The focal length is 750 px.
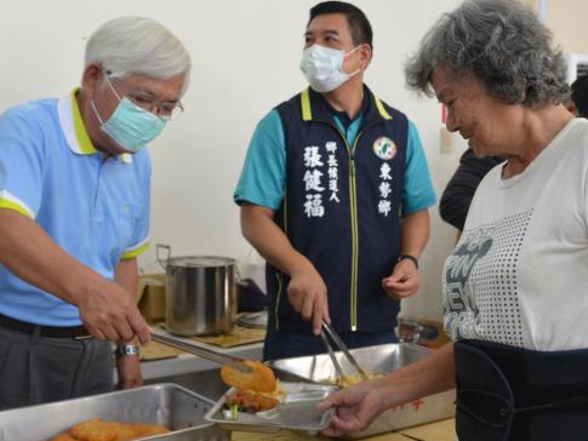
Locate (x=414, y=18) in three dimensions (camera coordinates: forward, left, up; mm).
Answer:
(3751, -600, 1009)

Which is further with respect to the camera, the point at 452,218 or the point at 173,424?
the point at 452,218

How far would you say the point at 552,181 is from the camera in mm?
1058

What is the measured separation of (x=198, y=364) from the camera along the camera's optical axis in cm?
250

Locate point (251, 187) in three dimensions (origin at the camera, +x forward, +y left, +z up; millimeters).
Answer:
(2139, 119, 94)

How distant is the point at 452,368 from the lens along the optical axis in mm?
1393

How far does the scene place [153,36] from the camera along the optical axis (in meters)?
1.66

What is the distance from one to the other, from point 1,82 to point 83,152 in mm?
1070

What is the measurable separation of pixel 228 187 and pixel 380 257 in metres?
1.12

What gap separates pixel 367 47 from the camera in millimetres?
2324

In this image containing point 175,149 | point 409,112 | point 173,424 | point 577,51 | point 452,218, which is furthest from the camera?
point 577,51

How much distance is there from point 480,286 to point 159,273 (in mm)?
2017

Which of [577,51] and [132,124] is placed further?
[577,51]

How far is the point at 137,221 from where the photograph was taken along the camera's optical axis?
6.25 feet

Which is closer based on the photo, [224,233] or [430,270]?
[224,233]

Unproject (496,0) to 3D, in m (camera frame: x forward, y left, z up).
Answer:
(1.14, -0.31, 0.34)

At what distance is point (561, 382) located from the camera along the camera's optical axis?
1.04 metres

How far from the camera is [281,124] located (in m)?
2.18

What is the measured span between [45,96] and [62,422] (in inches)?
62.0

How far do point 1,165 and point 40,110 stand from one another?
18 centimetres

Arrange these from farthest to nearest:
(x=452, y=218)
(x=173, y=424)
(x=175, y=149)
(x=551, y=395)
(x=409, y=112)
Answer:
(x=409, y=112), (x=175, y=149), (x=452, y=218), (x=173, y=424), (x=551, y=395)

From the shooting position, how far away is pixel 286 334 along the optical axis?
2.13 meters

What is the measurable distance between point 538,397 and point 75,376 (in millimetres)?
1110
